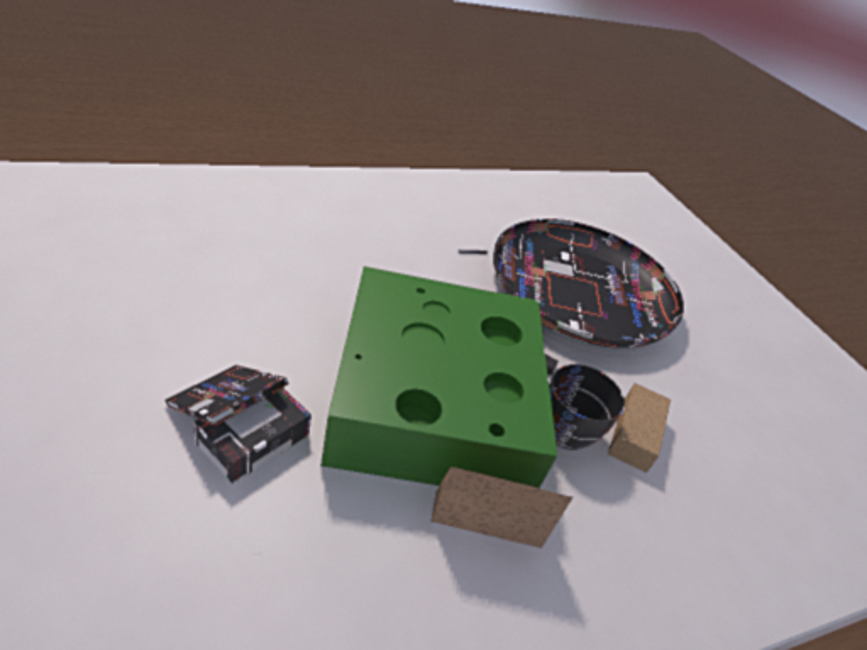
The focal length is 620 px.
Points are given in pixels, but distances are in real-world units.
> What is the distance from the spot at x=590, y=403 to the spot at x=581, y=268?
around 0.235 m
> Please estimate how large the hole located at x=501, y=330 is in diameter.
around 0.037 m
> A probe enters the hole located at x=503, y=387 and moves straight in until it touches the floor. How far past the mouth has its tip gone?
around 0.010 m
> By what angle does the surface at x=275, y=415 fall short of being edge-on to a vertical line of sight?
around 90 degrees
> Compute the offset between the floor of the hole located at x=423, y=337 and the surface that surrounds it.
around 0.004 m
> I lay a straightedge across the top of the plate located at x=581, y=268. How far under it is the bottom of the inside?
around 0.024 m
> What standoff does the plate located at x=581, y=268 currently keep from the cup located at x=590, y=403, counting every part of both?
around 0.076 m
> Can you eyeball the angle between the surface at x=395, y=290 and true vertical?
around 90 degrees
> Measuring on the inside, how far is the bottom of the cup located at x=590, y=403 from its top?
around 0.048 m
